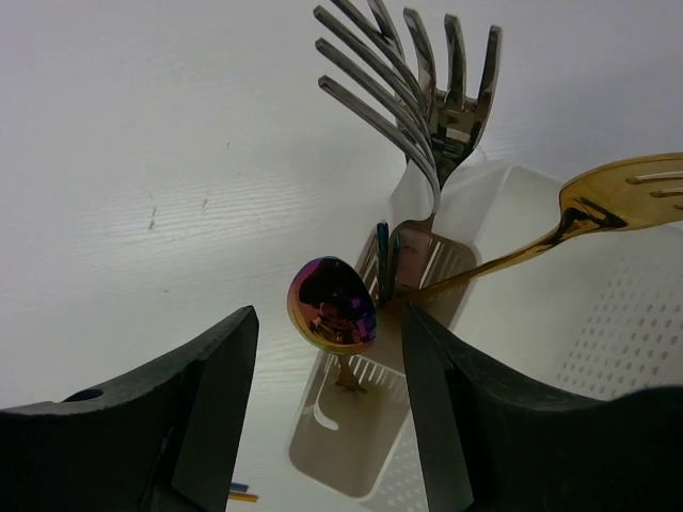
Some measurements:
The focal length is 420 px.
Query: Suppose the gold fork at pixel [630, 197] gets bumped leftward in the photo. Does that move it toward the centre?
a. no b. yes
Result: b
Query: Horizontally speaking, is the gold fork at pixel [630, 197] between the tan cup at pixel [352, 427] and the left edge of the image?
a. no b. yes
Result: a
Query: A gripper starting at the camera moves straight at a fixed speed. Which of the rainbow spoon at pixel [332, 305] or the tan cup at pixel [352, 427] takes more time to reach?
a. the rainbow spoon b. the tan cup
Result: b
